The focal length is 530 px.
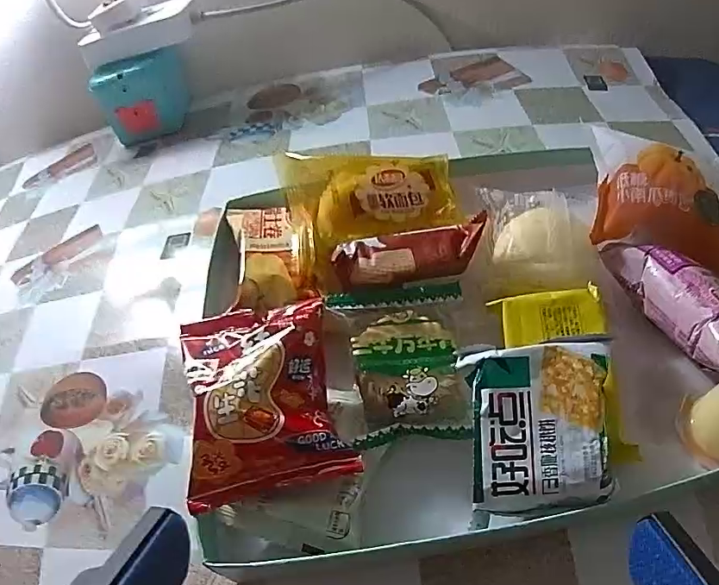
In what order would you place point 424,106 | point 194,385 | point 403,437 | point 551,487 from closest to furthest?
point 551,487, point 194,385, point 403,437, point 424,106

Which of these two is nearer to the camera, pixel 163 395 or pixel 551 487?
pixel 551 487

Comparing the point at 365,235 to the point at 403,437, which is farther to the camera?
the point at 365,235

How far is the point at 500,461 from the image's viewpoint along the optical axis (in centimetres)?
18.9

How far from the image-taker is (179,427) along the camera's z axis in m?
0.268

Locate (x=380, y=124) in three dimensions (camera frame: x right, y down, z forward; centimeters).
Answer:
(1.6, -14.4, 44.0)

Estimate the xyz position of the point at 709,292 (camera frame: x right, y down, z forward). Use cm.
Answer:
(16.5, -0.5, 21.2)

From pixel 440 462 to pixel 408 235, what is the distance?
0.114 m

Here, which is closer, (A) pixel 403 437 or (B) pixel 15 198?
(A) pixel 403 437

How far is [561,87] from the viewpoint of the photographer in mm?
446

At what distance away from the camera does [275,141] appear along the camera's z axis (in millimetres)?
445

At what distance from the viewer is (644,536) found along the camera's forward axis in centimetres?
8.9

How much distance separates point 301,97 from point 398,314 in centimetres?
32.5

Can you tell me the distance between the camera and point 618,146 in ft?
0.885

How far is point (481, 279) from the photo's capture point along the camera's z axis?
270mm

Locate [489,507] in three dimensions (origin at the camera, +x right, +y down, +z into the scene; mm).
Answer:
(49, 82, 186)

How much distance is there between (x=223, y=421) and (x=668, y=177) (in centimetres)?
25.1

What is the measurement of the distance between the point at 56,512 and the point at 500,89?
47.6cm

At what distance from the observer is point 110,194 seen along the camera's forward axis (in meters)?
0.441

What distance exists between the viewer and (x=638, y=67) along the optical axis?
0.449 m

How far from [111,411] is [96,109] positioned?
40.4cm

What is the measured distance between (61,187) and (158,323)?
27.0 cm

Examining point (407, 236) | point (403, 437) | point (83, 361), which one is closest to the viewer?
point (403, 437)
